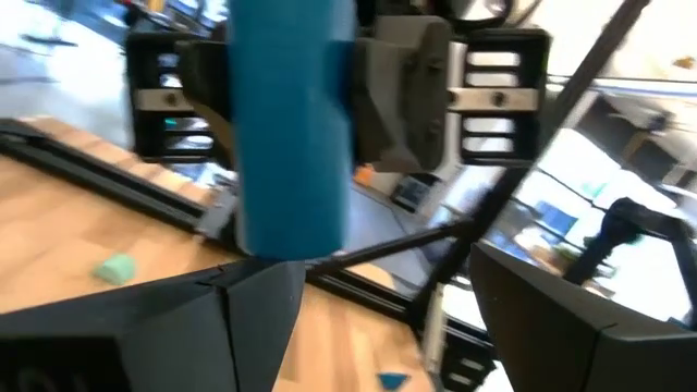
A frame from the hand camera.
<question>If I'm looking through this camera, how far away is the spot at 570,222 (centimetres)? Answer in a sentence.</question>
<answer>From the lens, the spot at 570,222 is about 389.0cm away.</answer>
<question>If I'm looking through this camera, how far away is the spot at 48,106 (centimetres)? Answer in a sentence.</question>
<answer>From the lens, the spot at 48,106 is about 244.6cm away.</answer>
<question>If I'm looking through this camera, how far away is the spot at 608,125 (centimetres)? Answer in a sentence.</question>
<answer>From the lens, the spot at 608,125 is about 397.6cm away.</answer>
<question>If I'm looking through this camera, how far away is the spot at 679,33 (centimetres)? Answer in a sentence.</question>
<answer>From the lens, the spot at 679,33 is about 303.6cm away.</answer>
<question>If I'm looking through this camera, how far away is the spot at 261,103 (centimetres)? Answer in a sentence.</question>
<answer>From the lens, the spot at 261,103 is about 7.6cm away.</answer>
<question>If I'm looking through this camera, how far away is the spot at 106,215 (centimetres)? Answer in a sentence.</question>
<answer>From the lens, the spot at 106,215 is about 49.3cm away.</answer>
